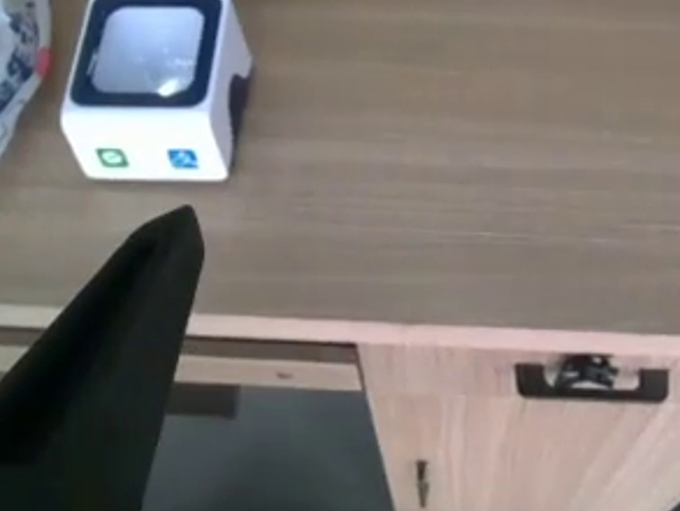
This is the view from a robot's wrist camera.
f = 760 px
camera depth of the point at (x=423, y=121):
0.508 m
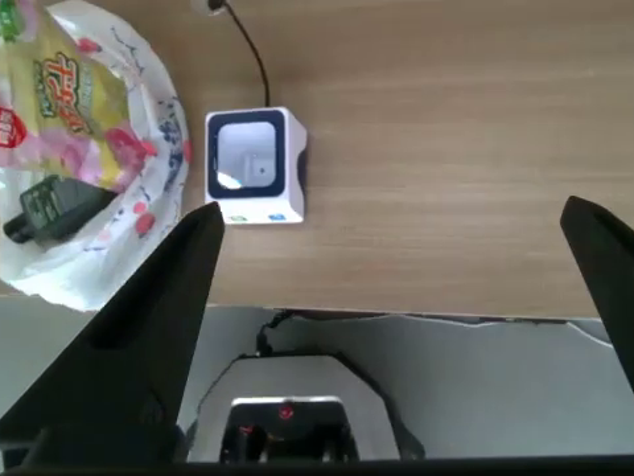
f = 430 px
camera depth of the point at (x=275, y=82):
0.511 m
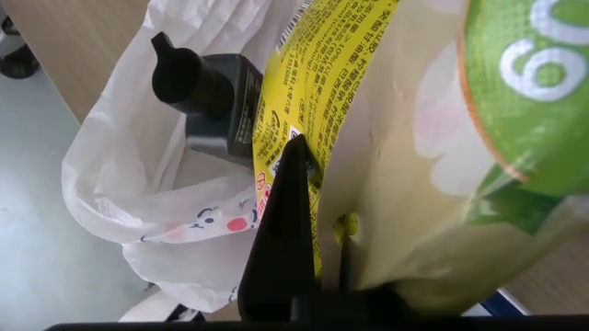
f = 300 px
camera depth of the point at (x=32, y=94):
1.429 m
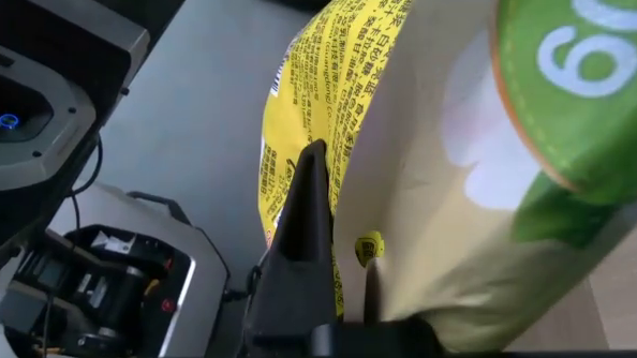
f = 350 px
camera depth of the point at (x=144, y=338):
0.822 m
